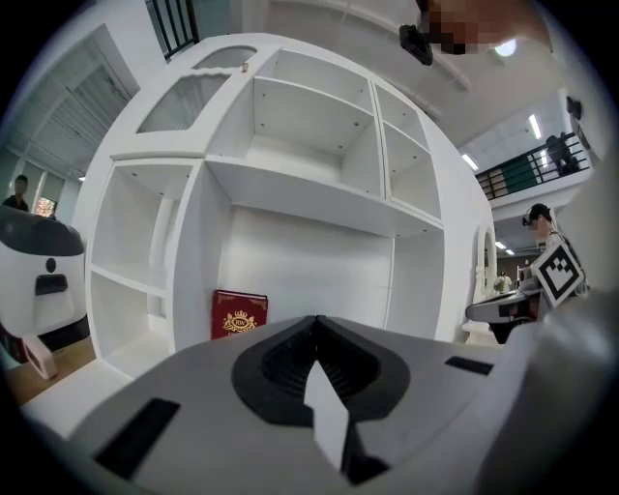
[request] camera to the book at 238,314 distance pls
1: 8 centimeters 2: 14 centimeters 3: 37 centimeters 4: 23 centimeters
[reply] 3
[request] Find the depth of the spot at pixel 317,123.
1: 42 centimeters 2: 23 centimeters
[reply] 1
[request] Guess how far the spot at pixel 201,194 is from the lens.
1: 6 centimeters 2: 47 centimeters 3: 12 centimeters 4: 24 centimeters
[reply] 4
[request] What's the depth to the spot at pixel 322,305?
1: 90 centimeters 2: 54 centimeters 3: 33 centimeters
[reply] 2
[request] What is the depth value of the spot at pixel 341,189?
1: 3 centimeters 2: 29 centimeters 3: 6 centimeters 4: 13 centimeters
[reply] 2
[request] How much farther than the spot at pixel 211,135 is the spot at pixel 217,298 from the camera?
1: 15 centimeters 2: 25 centimeters
[reply] 1
[request] Estimate the camera's range to the spot at pixel 305,165.
1: 53 centimeters 2: 27 centimeters
[reply] 1
